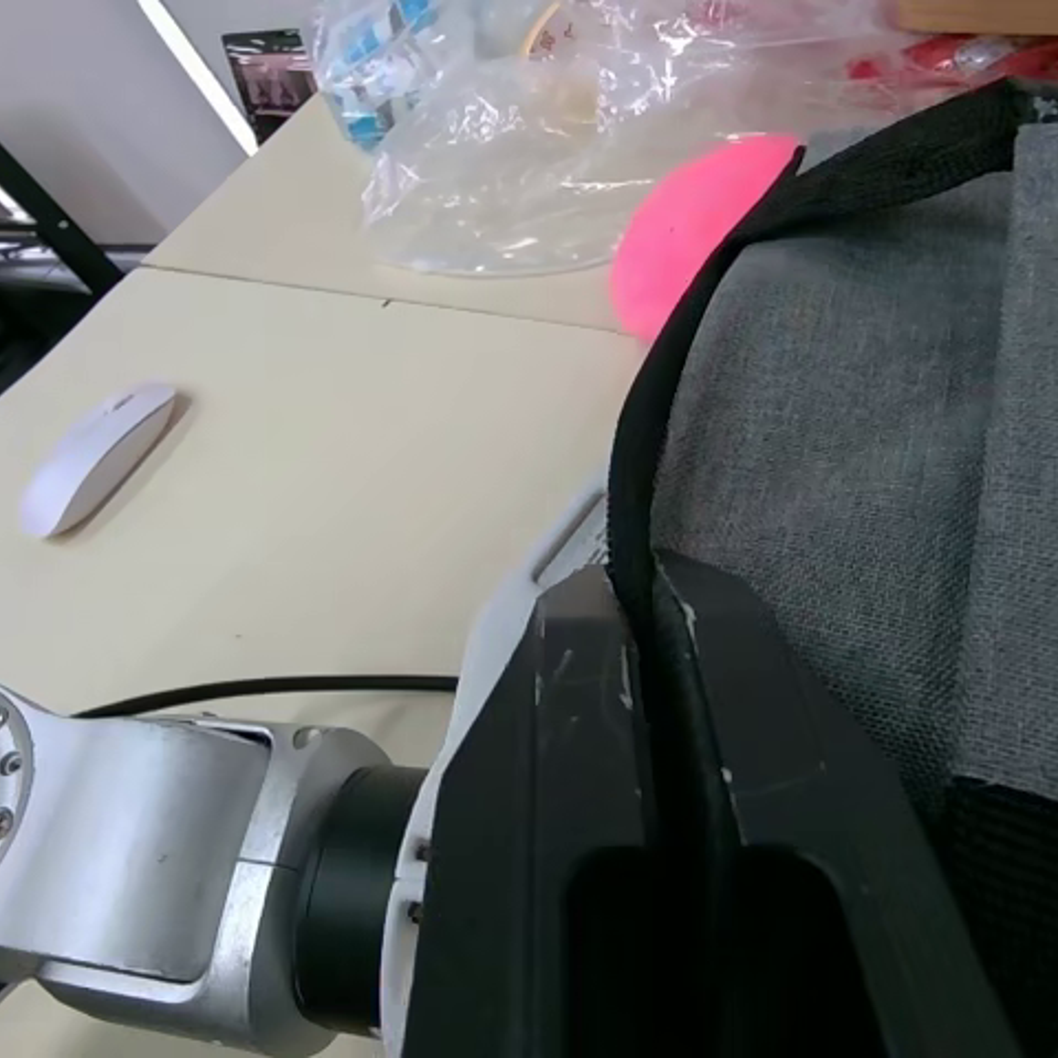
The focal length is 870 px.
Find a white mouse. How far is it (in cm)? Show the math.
Pixel: (98, 452)
Edges: (23, 528), (165, 386)
Apparent size = sqrt((165 - 23)^2 + (528 - 386)^2) = 201 px
True size: about 10.7 cm
Distance from the camera = focal length * true size / apparent size = 870 * 10.7 / 201 = 46.3 cm
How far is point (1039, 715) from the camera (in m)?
0.075
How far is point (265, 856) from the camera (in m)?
0.154
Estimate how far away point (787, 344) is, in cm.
12.3
